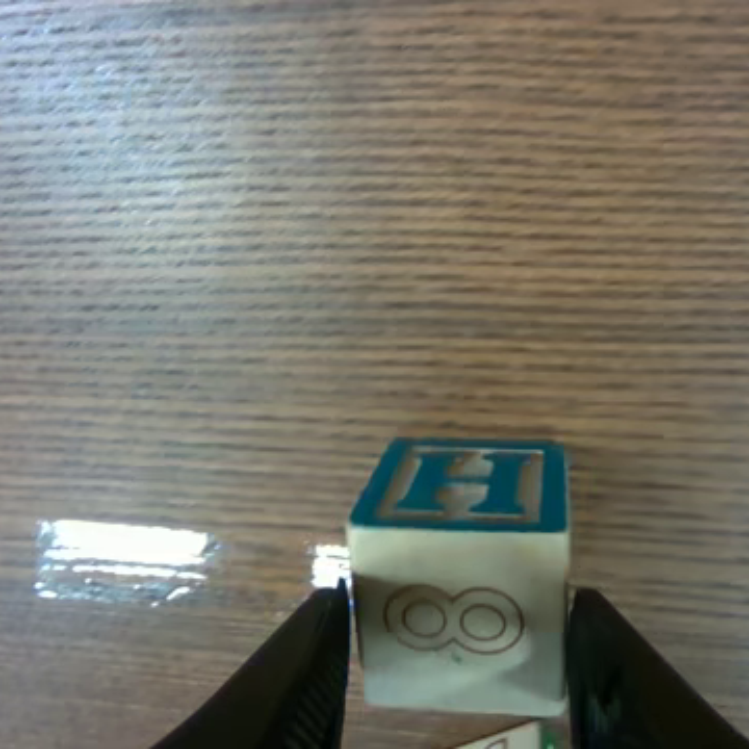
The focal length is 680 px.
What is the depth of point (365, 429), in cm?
11.8
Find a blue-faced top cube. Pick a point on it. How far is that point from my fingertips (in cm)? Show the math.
Where the fingertips would meet: at (455, 621), depth ≈ 9.5 cm
Blue-faced top cube: at (452, 485), depth ≈ 10.0 cm
Forward = object depth - fingertip depth = 10.0 - 9.5 = 0.5 cm
Right of the fingertips ≈ -0.1 cm
Down from the fingertips ≈ -1.8 cm
Distance = sqrt(forward^2 + right^2 + down^2) = sqrt(0.5^2 + (-0.1)^2 + (-1.8)^2) = 1.9 cm
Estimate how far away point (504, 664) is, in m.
0.093
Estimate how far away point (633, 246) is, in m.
0.104
